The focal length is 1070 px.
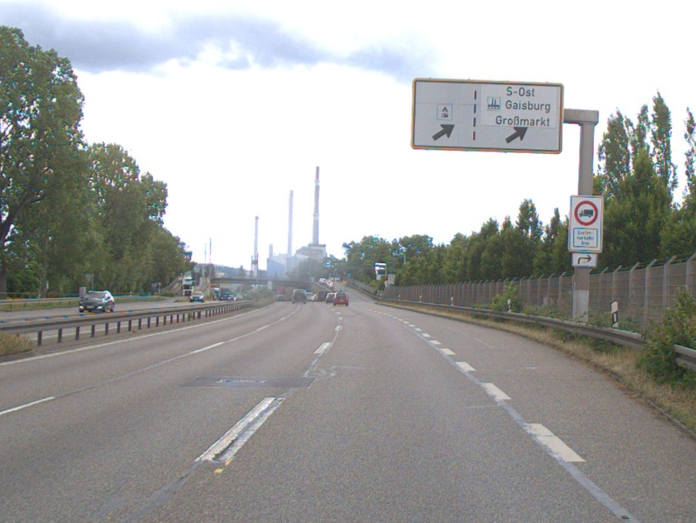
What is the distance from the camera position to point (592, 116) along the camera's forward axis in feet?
104

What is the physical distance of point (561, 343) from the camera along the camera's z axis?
30.9 metres

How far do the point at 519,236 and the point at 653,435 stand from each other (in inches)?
2119

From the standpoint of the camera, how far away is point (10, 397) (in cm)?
1631

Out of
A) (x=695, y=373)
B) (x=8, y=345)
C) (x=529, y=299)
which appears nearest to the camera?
(x=695, y=373)

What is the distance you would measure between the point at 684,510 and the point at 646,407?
284 inches

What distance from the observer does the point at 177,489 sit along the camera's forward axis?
27.7 ft

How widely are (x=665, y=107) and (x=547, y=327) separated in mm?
37314

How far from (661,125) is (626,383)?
57.5 m

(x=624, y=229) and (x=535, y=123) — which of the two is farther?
(x=624, y=229)

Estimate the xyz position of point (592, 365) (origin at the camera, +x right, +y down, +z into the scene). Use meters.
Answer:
(5.31, 2.15, 22.89)

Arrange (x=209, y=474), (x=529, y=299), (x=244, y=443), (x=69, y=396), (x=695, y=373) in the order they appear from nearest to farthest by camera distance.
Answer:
(x=209, y=474), (x=244, y=443), (x=695, y=373), (x=69, y=396), (x=529, y=299)

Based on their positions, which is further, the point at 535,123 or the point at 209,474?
the point at 535,123

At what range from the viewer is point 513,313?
158ft

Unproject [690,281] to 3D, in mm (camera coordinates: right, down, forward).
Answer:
(6477, 356, 19822)

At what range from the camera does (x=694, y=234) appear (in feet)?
107

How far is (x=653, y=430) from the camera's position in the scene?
468 inches

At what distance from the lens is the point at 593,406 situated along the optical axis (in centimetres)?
1450

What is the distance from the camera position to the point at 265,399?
1566 cm

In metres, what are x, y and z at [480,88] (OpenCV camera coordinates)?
(3.94, -4.92, 31.91)

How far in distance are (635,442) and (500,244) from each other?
62.2m

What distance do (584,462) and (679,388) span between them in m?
6.65
